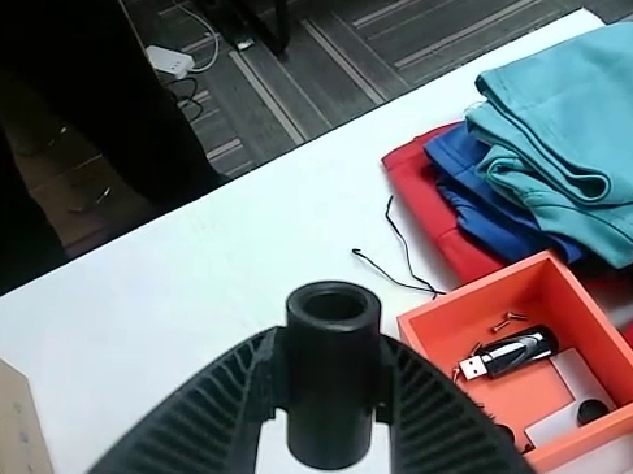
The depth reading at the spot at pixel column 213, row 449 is 95 millimeters.
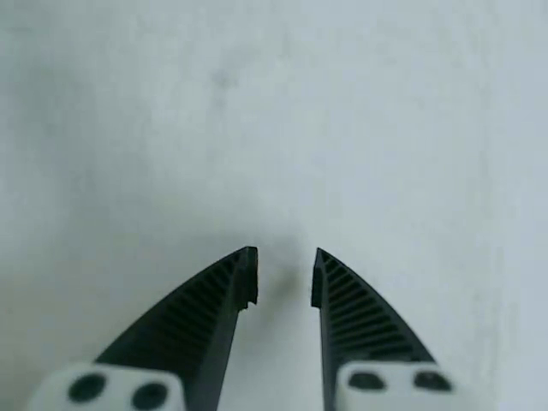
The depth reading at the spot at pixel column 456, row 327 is 169 millimeters.
